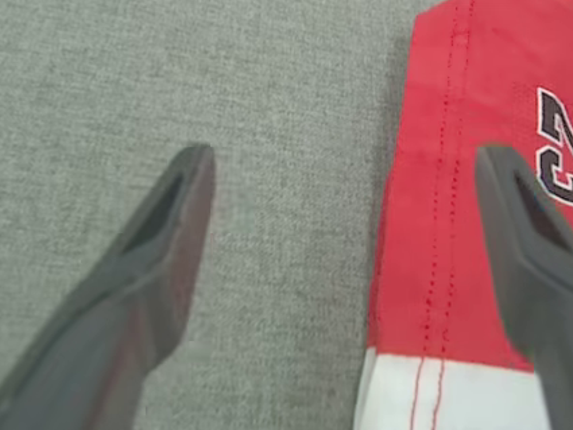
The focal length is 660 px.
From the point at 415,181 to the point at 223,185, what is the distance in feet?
0.158

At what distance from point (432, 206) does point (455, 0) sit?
0.250ft

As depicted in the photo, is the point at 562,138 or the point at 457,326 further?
the point at 562,138

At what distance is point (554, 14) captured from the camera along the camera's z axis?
0.207 metres

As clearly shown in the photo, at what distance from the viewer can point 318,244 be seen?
16.3cm

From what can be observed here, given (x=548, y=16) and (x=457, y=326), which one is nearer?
(x=457, y=326)

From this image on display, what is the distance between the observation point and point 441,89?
0.587ft

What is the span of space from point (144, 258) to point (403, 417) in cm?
8.3

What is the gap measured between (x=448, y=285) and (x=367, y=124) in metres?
0.054

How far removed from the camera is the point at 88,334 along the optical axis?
75mm

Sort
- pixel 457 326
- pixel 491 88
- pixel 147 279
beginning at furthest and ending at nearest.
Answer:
pixel 491 88, pixel 457 326, pixel 147 279

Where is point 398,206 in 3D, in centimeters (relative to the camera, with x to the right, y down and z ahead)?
(2.7, -0.2, 16.3)

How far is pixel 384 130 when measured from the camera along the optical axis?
18.6cm

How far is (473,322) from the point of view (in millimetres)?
152

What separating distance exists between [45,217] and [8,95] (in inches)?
1.42

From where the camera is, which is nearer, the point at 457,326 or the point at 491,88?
the point at 457,326

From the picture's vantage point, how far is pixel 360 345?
155mm

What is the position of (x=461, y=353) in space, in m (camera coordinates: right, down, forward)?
(0.038, 0.030, 0.150)

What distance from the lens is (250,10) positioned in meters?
0.199

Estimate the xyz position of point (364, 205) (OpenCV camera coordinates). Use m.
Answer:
(0.020, -0.003, 0.172)

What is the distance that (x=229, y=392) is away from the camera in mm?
144

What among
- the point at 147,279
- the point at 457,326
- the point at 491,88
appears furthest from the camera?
the point at 491,88

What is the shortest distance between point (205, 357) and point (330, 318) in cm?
2.9
